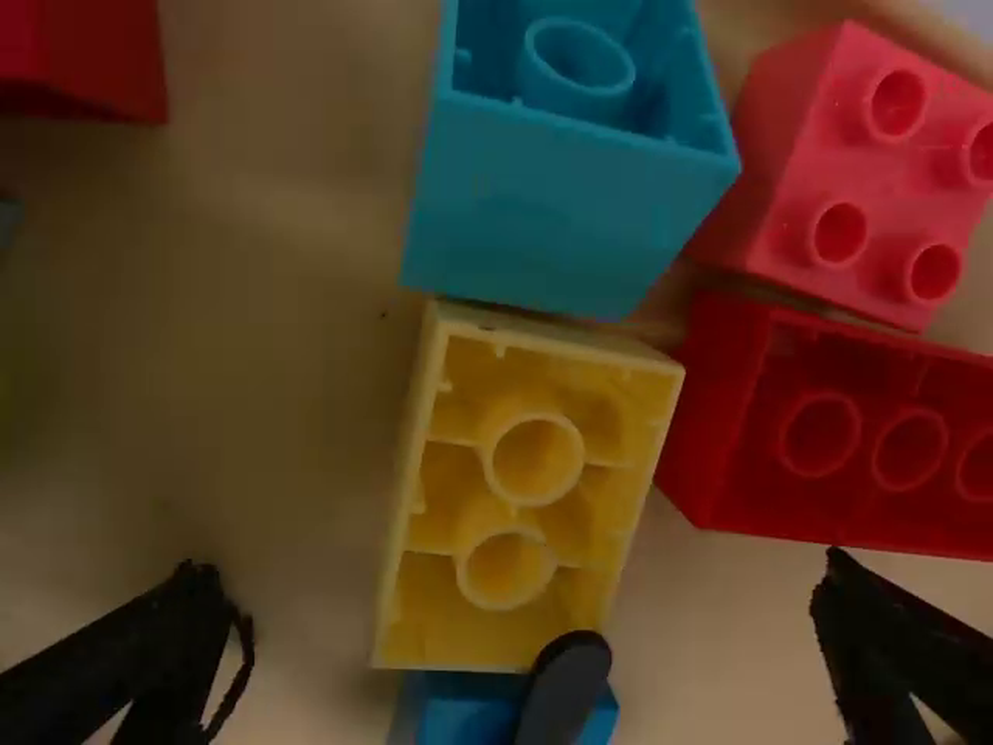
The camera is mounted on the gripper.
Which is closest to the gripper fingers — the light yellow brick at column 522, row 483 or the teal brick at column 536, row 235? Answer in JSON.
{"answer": "light yellow brick"}

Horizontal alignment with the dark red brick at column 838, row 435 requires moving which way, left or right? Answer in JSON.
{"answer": "right"}

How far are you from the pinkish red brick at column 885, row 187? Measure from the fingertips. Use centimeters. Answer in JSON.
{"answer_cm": 8.0}

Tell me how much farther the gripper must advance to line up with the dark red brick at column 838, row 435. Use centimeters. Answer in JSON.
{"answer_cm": 0.9}

